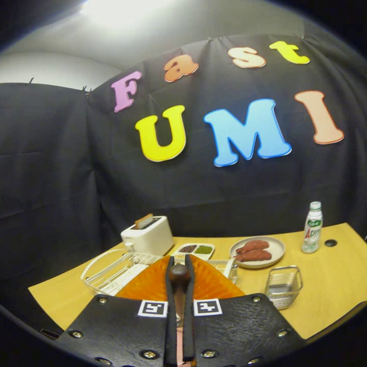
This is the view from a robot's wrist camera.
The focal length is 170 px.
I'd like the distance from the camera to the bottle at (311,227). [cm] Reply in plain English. From the viewpoint of this photo, the bottle at (311,227) is 39.8 cm away.
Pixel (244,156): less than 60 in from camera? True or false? True
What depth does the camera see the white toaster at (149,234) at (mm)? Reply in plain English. The depth of the white toaster at (149,234) is 573 mm.
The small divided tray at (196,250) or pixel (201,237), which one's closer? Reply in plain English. In the depth comparison of pixel (201,237) and the small divided tray at (196,250), the closer one is the small divided tray at (196,250).
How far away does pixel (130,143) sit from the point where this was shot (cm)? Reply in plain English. Pixel (130,143) is at a depth of 91.8 cm.
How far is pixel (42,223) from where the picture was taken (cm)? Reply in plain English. Along the camera's viewing axis, pixel (42,223) is 63.8 cm out.
